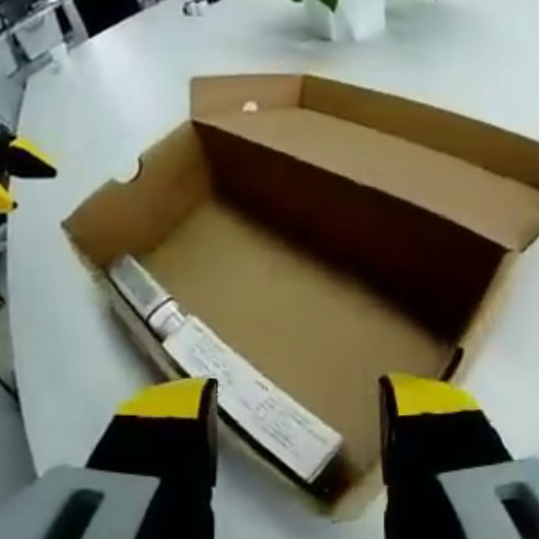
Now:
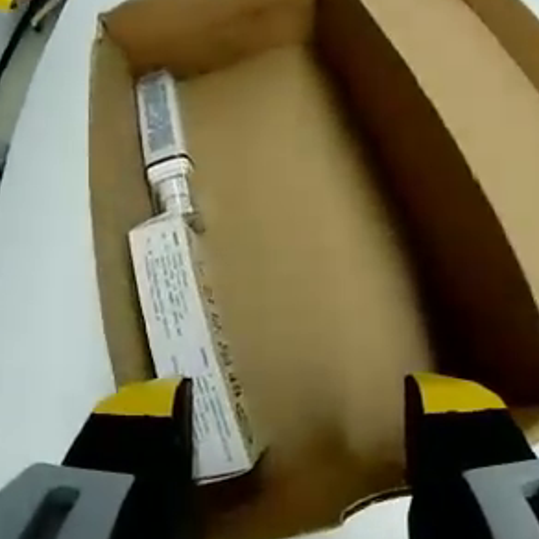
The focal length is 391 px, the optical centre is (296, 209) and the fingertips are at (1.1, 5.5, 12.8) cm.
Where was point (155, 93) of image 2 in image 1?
[126, 270]
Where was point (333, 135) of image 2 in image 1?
[271, 245]
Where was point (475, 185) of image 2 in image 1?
[382, 194]
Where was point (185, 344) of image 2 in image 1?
[240, 385]
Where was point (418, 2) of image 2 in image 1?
[280, 122]
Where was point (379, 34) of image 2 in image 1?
[268, 151]
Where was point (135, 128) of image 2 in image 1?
[122, 299]
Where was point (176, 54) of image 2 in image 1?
[127, 240]
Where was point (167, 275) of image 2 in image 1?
[205, 353]
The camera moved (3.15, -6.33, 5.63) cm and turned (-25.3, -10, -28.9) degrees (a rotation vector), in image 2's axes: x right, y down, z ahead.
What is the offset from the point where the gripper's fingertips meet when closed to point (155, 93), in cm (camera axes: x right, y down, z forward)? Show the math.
Match in image 1: (126, 270)
Lens distortion: too large to triangulate
Estimated depth ≈ 24.3 cm
Right of the camera ≈ -9.5 cm
Down from the camera ≈ -7.8 cm
From the fingertips = (right, down, depth) - fingertips = (-9.5, -7.8, 24.3) - (1.1, 5.5, 12.8) = (-10.6, -13.3, 11.5) cm
Would closing now pinch that exact spot? no
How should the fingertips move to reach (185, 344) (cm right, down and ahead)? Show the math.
Match in image 1: (240, 385)
Lens distortion: large, but it has little effect on this depth
With the camera's turn undone = (240, 385) rotated by (25.3, 10, 28.9) degrees = (279, 179)
Disparity in y = 179 - 344 = -165 px
Pixels from centre = 179 - 209 = -30 px
Depth = (focal length · move down - pixels from centre · move ahead) / disparity = (391 · (-6.33) - (-30) · 5.63) / (-165) = (-2475.03 - (-168.9)) / (-165) = -2306.13 / (-165) = 14.0 cm
Right of the camera ≈ -4.3 cm
Down from the camera ≈ 5.2 cm
From the fingertips = (right, down, depth) - fingertips = (-4.3, 5.2, 14.0) - (1.1, 5.5, 12.8) = (-5.4, -0.3, 1.2) cm
Would closing now pinch that exact spot? no
